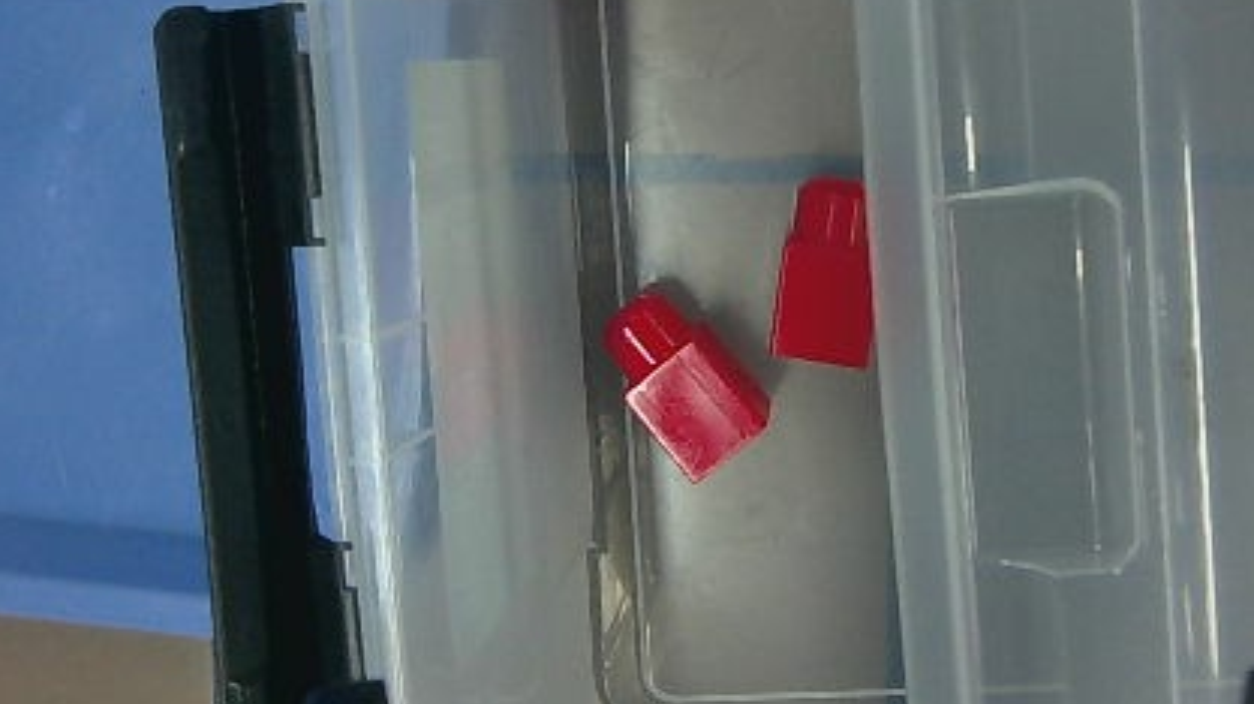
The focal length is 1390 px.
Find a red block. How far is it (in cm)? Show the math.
Position in the image: (696, 395)
Edge pixels: (622, 308), (739, 450)
Size in pixels = √((739 − 622)² + (450 − 308)²) = 184 px
Actual size ≈ 5.8 cm
Depth = focal length × actual size / size in pixels = 1390 × 5.8 / 184 = 43.8 cm
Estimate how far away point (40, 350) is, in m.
0.48
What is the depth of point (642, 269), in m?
0.47
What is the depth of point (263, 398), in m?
0.31
